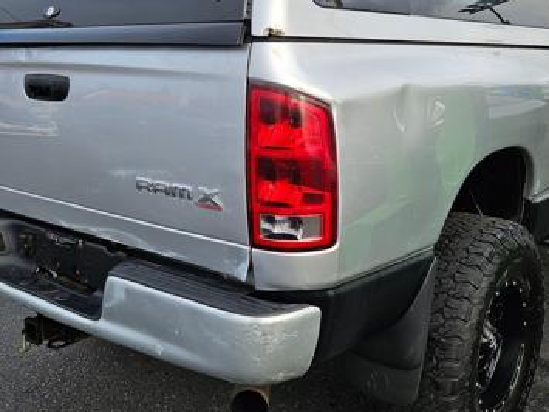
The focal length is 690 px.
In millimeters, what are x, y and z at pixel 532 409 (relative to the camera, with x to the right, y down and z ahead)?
(1046, 818, 2887)

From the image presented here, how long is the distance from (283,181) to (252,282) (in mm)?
295

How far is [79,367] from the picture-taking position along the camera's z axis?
3178mm

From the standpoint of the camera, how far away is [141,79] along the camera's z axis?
6.49ft

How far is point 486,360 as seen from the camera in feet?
8.41

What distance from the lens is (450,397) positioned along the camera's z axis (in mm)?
2249

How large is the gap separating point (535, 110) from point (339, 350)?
136cm

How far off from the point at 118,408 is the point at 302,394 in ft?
2.48

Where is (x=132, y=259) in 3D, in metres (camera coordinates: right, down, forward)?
(-0.44, 0.16, 2.17)

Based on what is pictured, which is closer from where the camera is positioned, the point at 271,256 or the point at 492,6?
the point at 271,256

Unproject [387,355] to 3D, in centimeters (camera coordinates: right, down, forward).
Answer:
(35, 45, 217)

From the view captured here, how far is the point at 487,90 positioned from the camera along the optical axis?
2361mm

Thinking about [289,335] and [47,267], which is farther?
[47,267]

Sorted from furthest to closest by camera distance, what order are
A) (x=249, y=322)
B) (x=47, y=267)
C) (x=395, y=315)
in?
(x=47, y=267) > (x=395, y=315) > (x=249, y=322)

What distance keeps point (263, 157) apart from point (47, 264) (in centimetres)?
112

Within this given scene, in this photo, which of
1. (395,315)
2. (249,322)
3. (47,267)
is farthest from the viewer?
(47,267)

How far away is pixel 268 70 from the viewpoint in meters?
1.72

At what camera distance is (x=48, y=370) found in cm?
316

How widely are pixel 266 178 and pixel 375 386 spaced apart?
2.76 feet

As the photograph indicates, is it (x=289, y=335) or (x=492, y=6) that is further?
(x=492, y=6)

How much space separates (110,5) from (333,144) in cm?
91

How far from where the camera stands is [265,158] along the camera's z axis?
5.81 ft

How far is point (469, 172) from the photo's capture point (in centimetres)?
231
